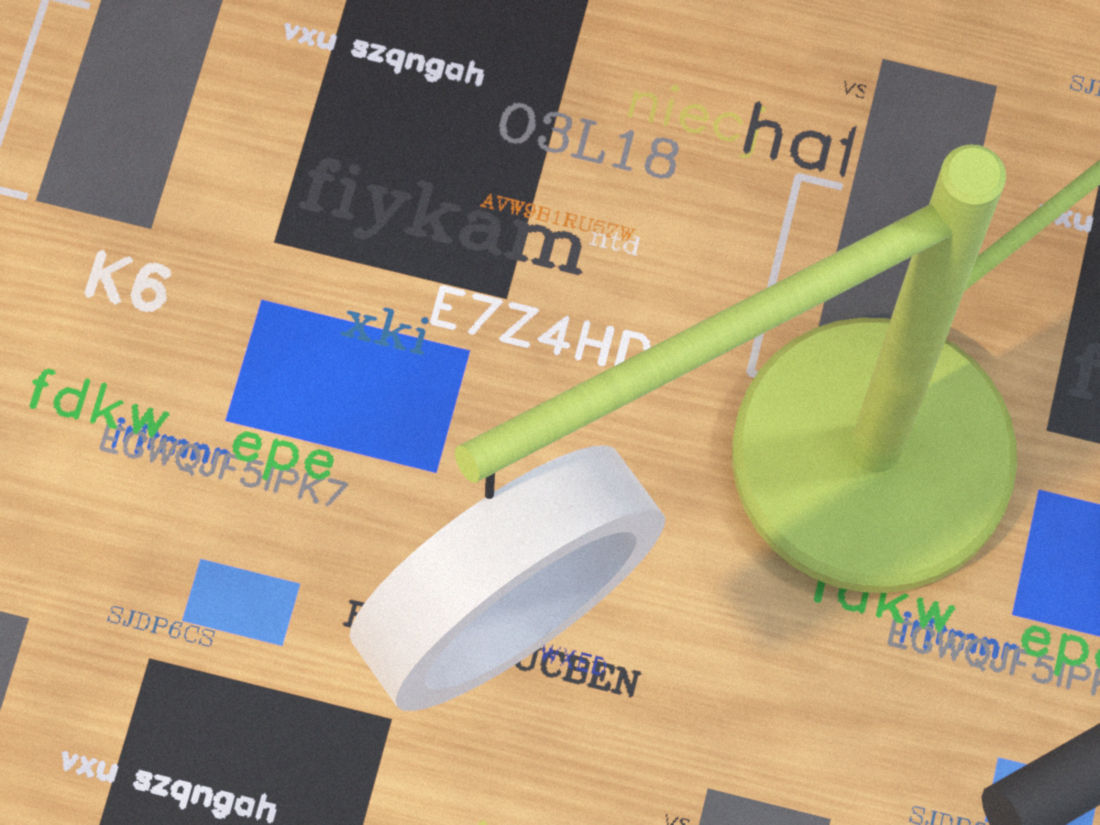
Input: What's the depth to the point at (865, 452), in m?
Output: 1.23 metres.
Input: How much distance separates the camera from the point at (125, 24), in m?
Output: 1.31 metres.
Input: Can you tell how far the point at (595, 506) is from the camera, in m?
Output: 1.01 metres.
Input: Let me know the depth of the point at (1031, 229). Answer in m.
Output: 1.11 metres.
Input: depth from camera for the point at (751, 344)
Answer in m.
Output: 1.28 metres.
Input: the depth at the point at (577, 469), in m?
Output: 1.02 metres.
